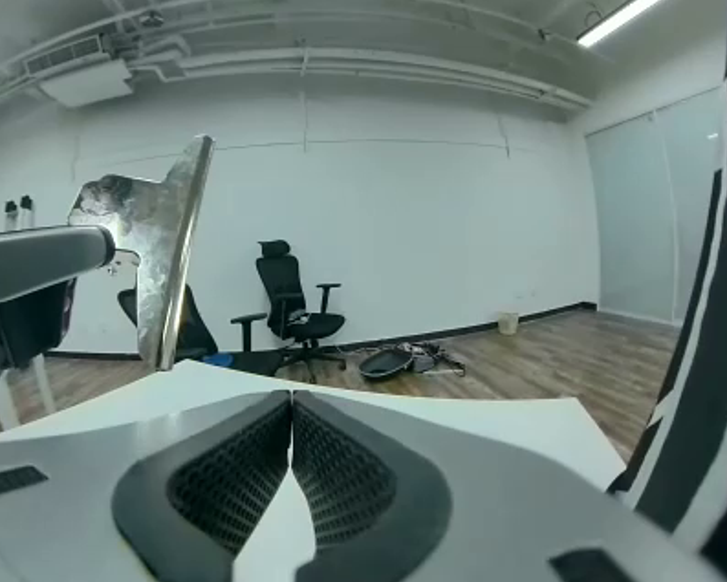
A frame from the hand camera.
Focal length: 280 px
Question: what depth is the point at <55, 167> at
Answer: 159.5 cm.

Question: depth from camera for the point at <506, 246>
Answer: That's 322.2 cm.

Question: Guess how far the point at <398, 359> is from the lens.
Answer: Looks like 230.6 cm.

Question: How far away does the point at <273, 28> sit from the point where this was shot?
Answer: The camera is 189.8 cm from the point at <273, 28>.

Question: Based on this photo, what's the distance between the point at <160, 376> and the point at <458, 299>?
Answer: Roughly 298.3 cm.

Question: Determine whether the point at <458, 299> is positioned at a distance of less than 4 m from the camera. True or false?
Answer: true

